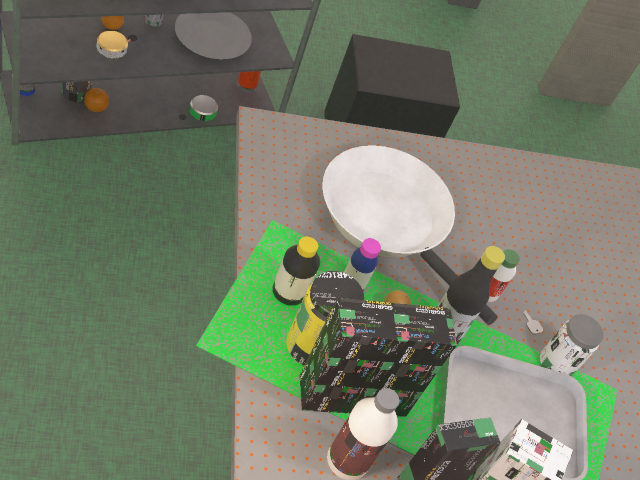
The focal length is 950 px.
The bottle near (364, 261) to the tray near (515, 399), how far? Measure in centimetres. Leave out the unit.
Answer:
32
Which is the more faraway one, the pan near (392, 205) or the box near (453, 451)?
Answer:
pan
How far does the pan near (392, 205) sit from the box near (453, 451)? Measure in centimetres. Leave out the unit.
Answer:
57
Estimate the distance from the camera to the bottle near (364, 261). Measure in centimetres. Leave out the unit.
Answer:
148
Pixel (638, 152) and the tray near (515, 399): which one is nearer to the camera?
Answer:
tray near (515, 399)
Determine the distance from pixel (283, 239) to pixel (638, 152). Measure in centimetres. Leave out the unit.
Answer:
221
